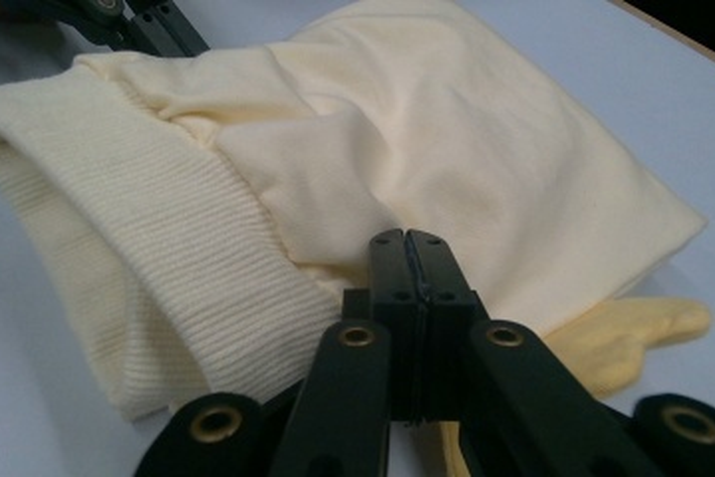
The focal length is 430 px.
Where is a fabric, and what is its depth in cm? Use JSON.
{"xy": [205, 175], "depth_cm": 8.8}
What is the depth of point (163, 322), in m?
0.082
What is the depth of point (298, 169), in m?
0.089
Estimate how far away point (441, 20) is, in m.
0.169
